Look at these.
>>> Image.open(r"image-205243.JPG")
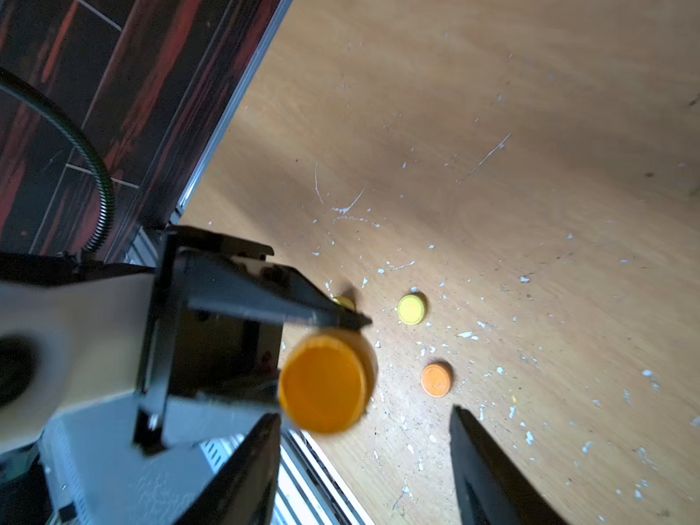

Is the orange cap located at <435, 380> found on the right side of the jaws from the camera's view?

Yes

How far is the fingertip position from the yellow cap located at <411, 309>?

25.6 centimeters

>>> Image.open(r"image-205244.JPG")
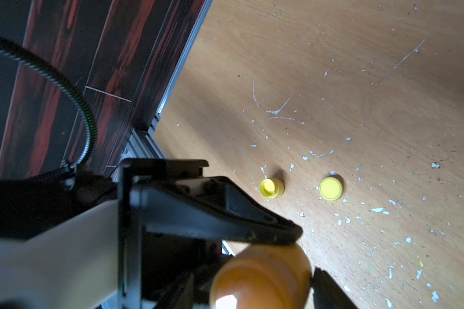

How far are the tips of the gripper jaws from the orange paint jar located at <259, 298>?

2.6 centimeters

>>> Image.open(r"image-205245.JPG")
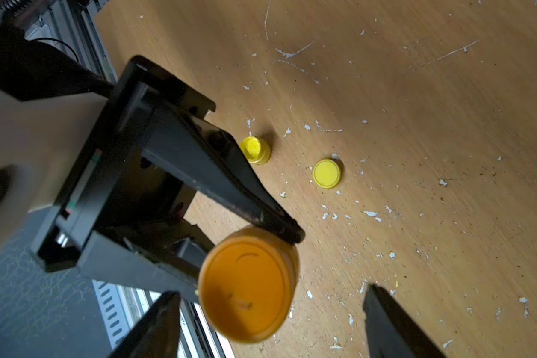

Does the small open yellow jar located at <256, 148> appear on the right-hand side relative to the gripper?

No

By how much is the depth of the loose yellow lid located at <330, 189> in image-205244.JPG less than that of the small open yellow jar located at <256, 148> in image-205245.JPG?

5.9 centimeters

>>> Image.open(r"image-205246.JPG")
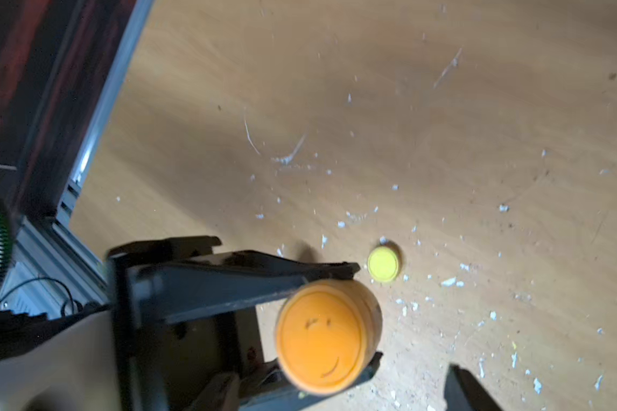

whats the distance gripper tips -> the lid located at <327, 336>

2.4 centimeters

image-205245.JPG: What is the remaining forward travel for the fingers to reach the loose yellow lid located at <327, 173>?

22.8 centimeters

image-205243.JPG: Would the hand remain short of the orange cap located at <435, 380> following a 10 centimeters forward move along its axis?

Yes

